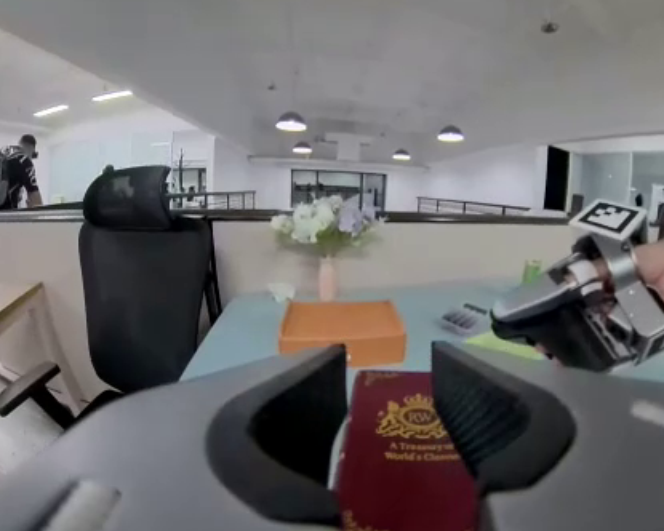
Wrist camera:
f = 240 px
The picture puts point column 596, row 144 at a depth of 8.5 feet.
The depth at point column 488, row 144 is 12.7 feet.
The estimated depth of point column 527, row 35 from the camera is 5.5 feet.
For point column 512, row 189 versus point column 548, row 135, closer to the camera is point column 548, row 135.
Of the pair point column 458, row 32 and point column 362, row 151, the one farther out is point column 362, row 151.
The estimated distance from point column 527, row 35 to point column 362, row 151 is 16.7 feet.
